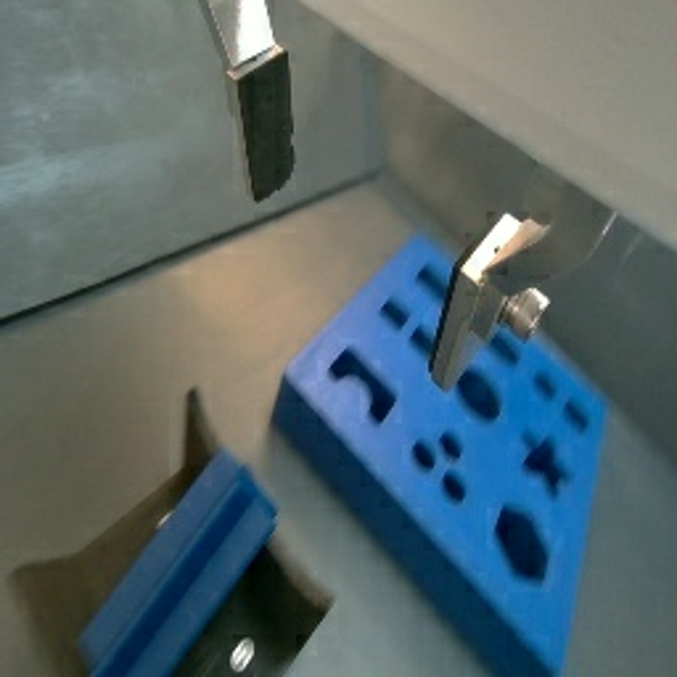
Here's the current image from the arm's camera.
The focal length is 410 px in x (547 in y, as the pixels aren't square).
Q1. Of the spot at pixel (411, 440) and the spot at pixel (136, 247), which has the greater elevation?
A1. The spot at pixel (411, 440)

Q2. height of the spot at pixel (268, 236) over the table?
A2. Approx. 0.000 m

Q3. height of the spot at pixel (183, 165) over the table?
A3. Approx. 0.045 m

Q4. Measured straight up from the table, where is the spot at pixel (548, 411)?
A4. Approx. 0.049 m

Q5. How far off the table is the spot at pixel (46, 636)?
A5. Approx. 0.037 m

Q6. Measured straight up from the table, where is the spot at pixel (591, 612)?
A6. Approx. 0.000 m

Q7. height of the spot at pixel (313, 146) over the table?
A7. Approx. 0.035 m

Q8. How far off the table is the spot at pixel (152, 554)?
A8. Approx. 0.056 m

